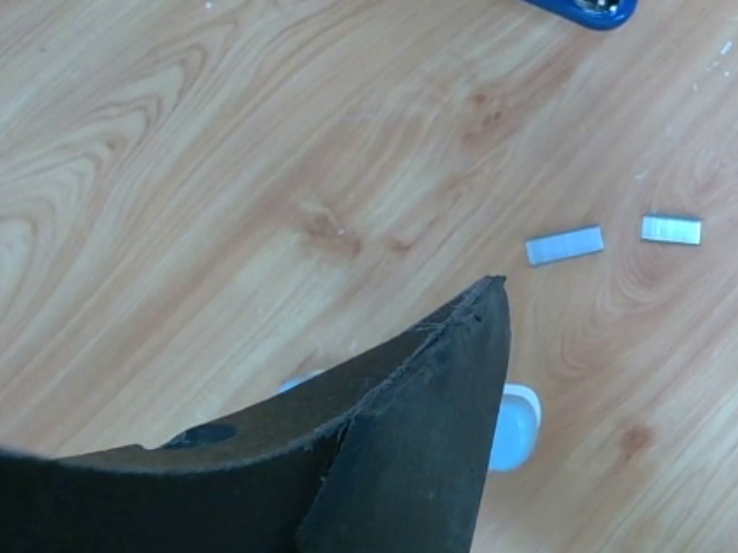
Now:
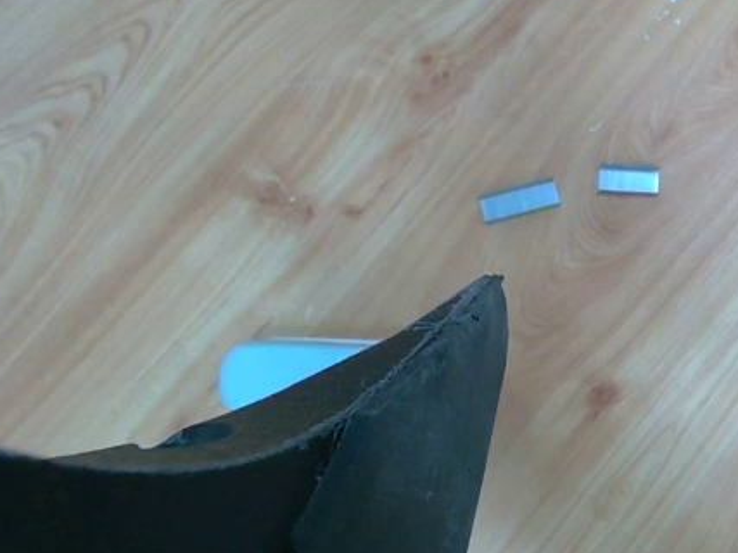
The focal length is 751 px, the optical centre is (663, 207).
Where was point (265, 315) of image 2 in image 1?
[310, 346]
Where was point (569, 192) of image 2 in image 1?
[613, 238]
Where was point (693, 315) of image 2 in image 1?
[727, 364]
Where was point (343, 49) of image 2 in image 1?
[397, 84]
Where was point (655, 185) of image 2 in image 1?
[697, 235]
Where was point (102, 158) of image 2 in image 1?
[154, 182]
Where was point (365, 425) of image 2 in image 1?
on the gripper
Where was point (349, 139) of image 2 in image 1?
[400, 174]
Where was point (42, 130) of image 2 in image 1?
[95, 151]
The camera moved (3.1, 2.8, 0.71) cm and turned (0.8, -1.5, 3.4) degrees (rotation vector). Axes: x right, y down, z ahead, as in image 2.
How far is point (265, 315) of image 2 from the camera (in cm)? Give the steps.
Same point in image 1: (310, 346)
Lens distortion: small
Without the rotation = (310, 346) rotated by (-0.8, 1.5, -3.4) degrees = (342, 375)
Disparity in x = 342 - 265 = 77 px
Pixels from centre = 342 - 663 = -321 px
Depth = (focal length * move right - pixels from centre * move ahead) / disparity = (751 * 3.1 - (-321) * 0.71) / 77 = (2328.1 - (-227.91)) / 77 = 2556.01 / 77 = 33.2 cm
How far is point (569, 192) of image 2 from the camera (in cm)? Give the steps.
Same point in image 1: (613, 238)
Lens distortion: small
Without the rotation = (613, 238) rotated by (-0.8, 1.5, -3.4) degrees = (635, 251)
Disparity in x = 635 - 569 = 66 px
Pixels from centre = 635 - 663 = -28 px
Depth = (focal length * move right - pixels from centre * move ahead) / disparity = (751 * 3.1 - (-28) * 0.71) / 66 = (2328.1 - (-19.88)) / 66 = 2347.98 / 66 = 35.6 cm
